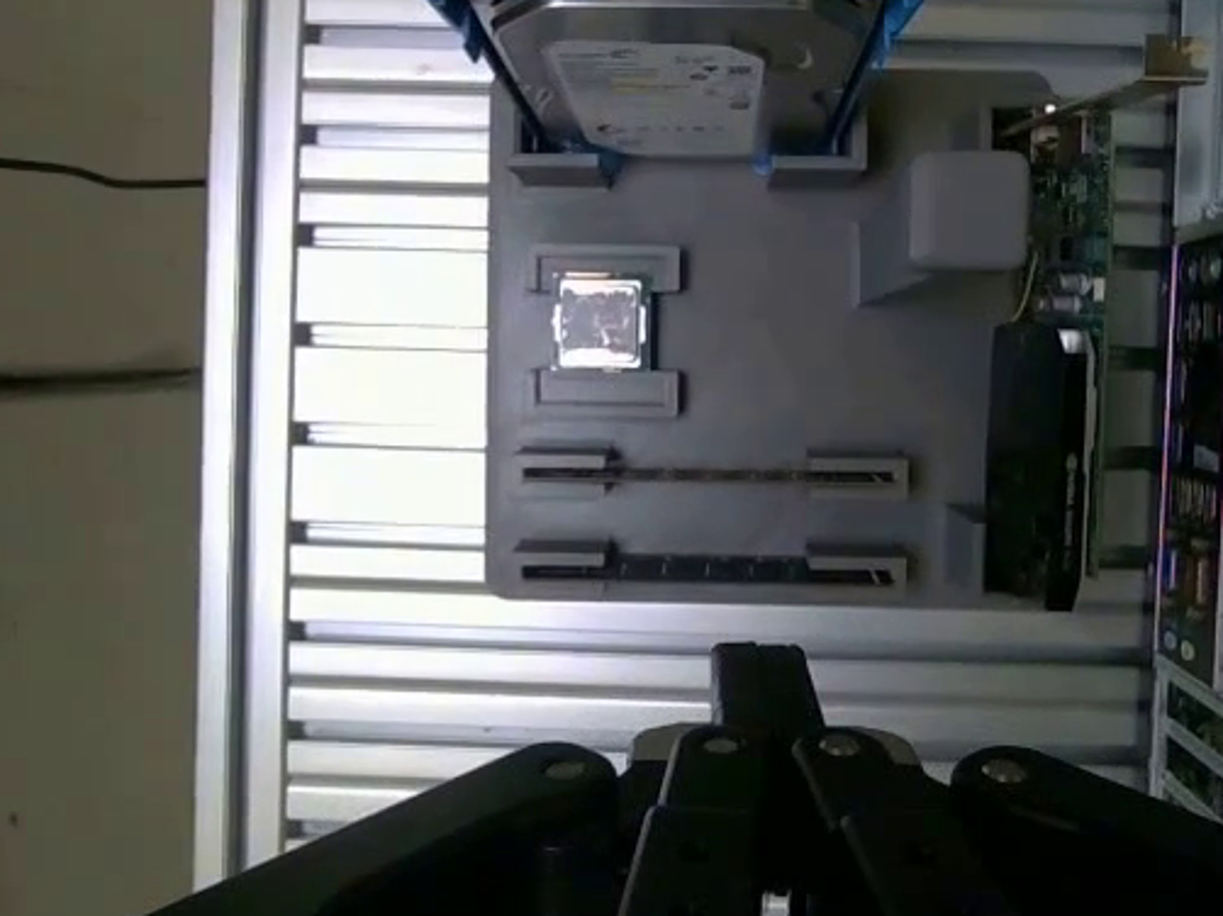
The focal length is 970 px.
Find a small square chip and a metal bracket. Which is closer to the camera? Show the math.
Small square chip: pixel (595, 320), depth ≈ 36.0 cm
Metal bracket: pixel (1173, 62), depth ≈ 25.0 cm
Compare the depths: 25.0 < 36.0
Closer to the camera: metal bracket
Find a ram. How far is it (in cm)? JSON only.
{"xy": [715, 473], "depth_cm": 37.0}
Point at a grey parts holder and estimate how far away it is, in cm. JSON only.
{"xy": [739, 247], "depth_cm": 37.0}
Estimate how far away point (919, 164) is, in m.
0.235
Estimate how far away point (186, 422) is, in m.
1.173
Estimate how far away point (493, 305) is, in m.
0.372
